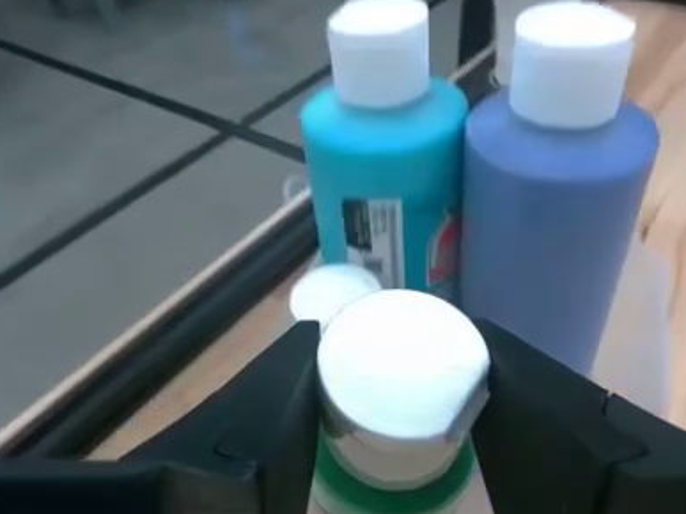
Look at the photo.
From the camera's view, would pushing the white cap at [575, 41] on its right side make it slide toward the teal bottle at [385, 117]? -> yes
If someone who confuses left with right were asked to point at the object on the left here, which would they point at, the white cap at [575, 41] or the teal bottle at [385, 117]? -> the white cap
